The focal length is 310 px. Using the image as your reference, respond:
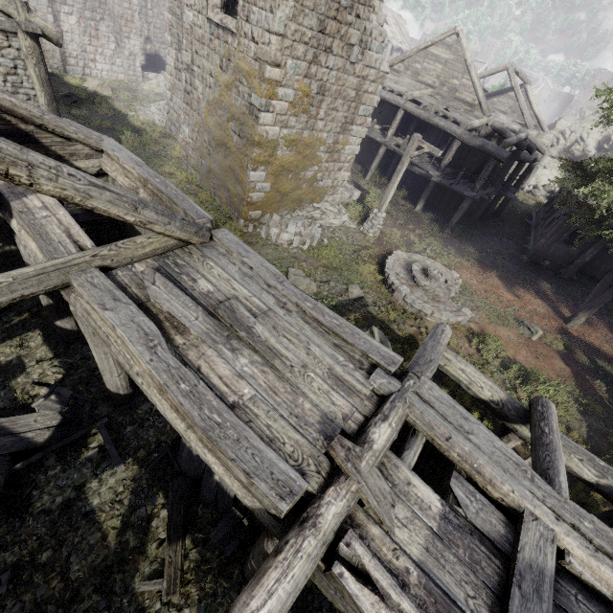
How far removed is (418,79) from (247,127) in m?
15.5

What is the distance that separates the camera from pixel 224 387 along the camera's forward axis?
3926 millimetres

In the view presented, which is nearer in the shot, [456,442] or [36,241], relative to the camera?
[456,442]

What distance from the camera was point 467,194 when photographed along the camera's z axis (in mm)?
16891

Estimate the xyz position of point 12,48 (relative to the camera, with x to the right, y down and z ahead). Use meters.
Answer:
(-9.34, -8.21, 9.75)

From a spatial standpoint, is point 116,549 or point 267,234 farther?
point 267,234

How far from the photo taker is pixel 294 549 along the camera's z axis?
9.25 ft

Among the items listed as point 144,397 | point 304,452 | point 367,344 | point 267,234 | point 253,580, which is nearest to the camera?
point 253,580

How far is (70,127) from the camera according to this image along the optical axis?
7.04 metres

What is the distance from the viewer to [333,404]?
4145mm

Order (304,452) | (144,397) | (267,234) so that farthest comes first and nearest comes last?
1. (267,234)
2. (144,397)
3. (304,452)

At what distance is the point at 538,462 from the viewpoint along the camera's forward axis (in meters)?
4.54

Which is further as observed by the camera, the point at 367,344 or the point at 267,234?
the point at 267,234

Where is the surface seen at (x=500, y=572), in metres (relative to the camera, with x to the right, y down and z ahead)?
(2.11, 2.89, 3.33)

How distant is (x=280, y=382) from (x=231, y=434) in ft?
3.22

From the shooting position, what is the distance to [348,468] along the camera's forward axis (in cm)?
338

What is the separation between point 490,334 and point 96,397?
43.9 feet

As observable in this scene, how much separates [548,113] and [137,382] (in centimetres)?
8863

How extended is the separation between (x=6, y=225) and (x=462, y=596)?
1102 cm

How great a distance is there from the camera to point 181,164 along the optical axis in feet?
53.9

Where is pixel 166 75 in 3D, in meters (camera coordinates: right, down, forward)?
(-7.81, -12.88, 17.06)

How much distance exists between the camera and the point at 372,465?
3.60m

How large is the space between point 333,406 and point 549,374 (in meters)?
11.2
